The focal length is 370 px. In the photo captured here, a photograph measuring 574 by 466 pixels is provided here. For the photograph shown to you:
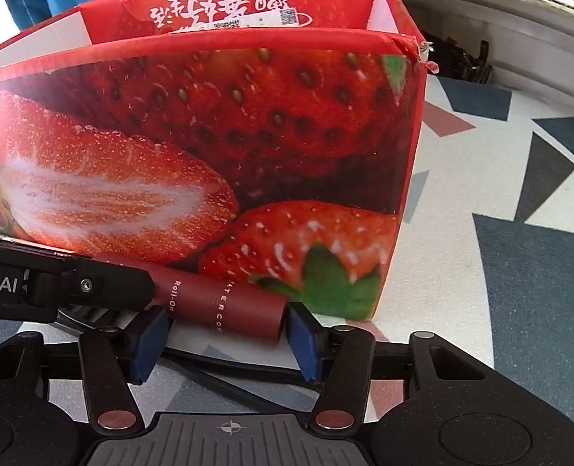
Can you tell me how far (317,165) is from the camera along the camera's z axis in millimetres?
113

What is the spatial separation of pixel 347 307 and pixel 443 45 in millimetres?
697

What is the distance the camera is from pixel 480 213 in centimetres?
22.1

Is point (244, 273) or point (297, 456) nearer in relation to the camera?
point (297, 456)

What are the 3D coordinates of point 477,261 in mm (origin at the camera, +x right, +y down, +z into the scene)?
(110, 17, 192)

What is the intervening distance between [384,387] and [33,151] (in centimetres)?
18.4

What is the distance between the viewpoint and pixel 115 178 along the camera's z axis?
0.136m

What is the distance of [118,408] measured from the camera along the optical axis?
2.26 inches

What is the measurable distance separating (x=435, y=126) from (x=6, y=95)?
31.6cm

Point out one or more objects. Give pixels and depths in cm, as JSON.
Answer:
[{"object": "tabletop", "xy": [516, 235], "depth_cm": 20.5}]

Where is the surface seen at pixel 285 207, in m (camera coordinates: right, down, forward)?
(0.000, -0.009, 0.128)

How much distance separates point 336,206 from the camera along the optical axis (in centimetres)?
12.2

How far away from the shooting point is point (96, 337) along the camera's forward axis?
83mm

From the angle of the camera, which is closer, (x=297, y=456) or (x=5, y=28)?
(x=297, y=456)

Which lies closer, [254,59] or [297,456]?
[297,456]

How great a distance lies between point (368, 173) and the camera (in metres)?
0.111

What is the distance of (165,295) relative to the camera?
0.153 metres

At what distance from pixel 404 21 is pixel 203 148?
84 mm
